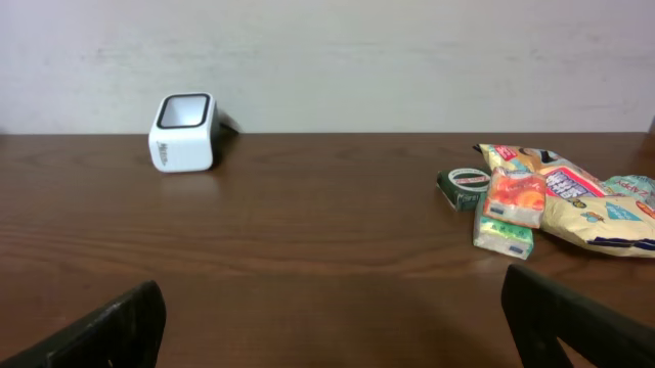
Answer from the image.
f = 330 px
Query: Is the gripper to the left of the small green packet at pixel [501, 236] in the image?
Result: yep
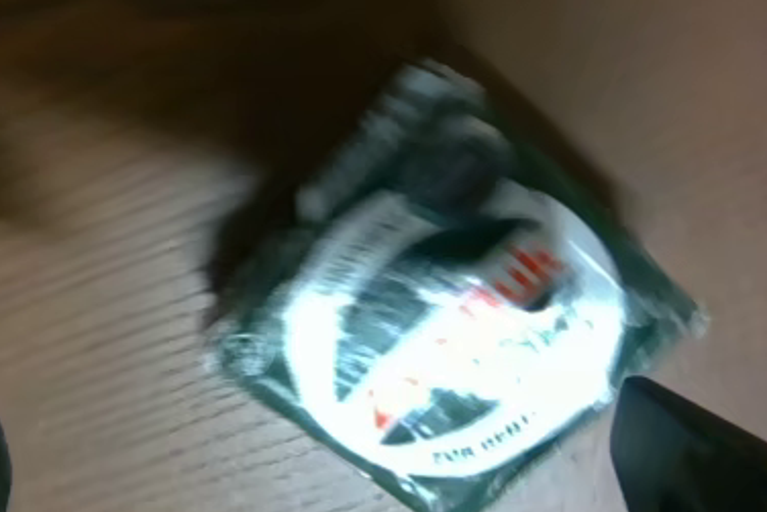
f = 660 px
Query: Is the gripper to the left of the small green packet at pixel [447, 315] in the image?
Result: yep
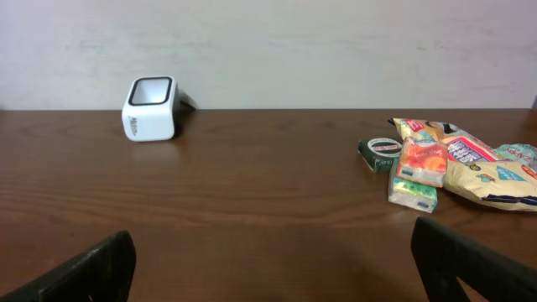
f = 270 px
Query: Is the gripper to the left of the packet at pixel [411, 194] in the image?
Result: yep
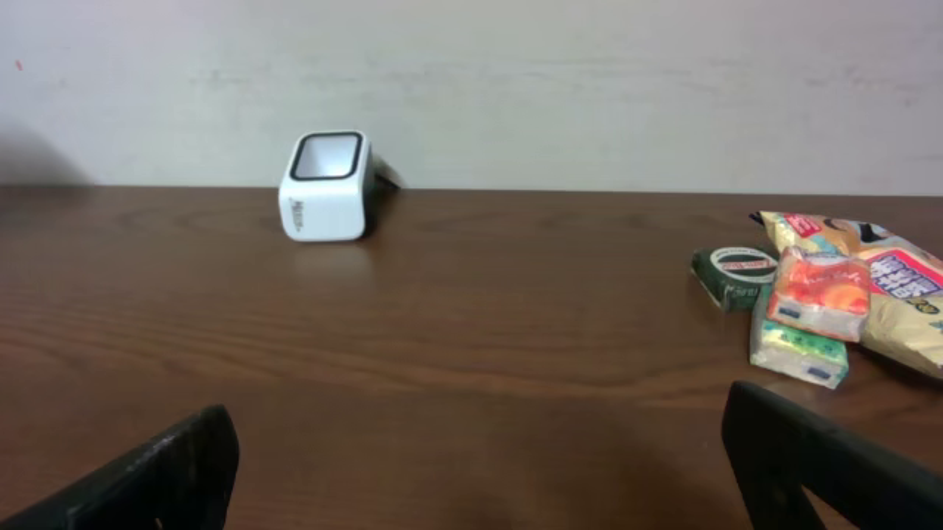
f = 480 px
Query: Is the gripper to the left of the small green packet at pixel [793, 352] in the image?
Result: yep
